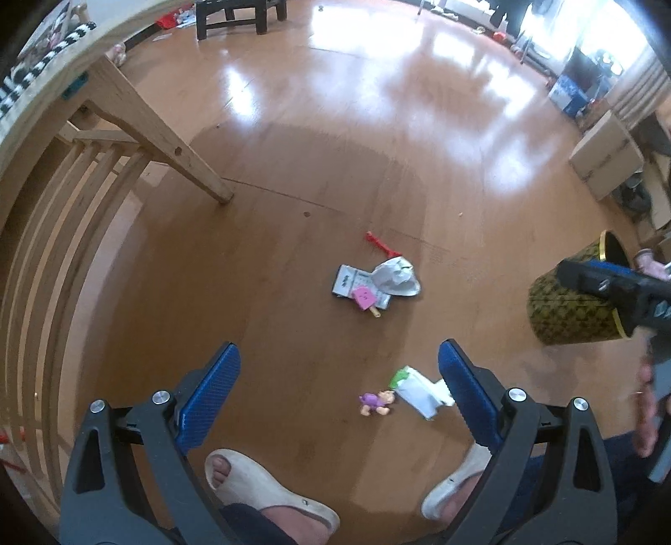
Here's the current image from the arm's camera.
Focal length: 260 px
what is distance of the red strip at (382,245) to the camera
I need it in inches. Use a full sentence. The red strip at (382,245) appears at a camera distance of 19.7 inches.
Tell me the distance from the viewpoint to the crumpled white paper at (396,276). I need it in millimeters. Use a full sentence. In camera coordinates, the crumpled white paper at (396,276) has a depth of 426 millimeters.
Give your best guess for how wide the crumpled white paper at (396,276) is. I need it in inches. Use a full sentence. The crumpled white paper at (396,276) is approximately 2.9 inches in width.
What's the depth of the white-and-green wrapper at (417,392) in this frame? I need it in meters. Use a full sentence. Measured from the camera, the white-and-green wrapper at (417,392) is 0.397 meters away.
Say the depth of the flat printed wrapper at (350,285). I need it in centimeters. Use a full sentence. The flat printed wrapper at (350,285) has a depth from the camera of 45.8 centimeters.
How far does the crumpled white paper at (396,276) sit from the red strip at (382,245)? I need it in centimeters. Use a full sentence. As the crow flies, the red strip at (382,245) to the crumpled white paper at (396,276) is 9.6 centimeters.
